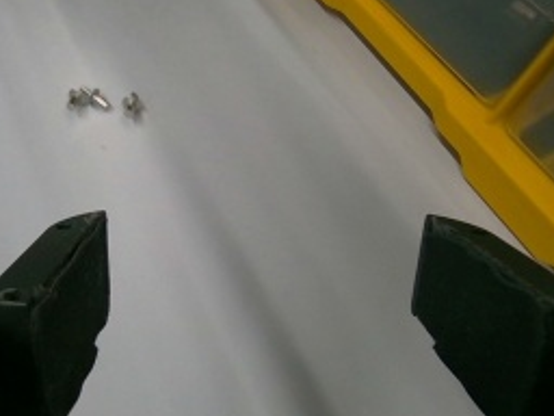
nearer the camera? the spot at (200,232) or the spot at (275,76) The spot at (200,232).
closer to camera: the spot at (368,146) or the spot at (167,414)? The spot at (167,414).
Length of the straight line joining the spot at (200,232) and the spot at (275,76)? 9.7 centimeters.
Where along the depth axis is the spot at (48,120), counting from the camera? 22.9 centimeters.
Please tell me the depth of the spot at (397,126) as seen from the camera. 24.4 centimeters.
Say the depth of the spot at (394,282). 20.9 centimeters.
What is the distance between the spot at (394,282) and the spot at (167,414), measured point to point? 10.8 centimeters.
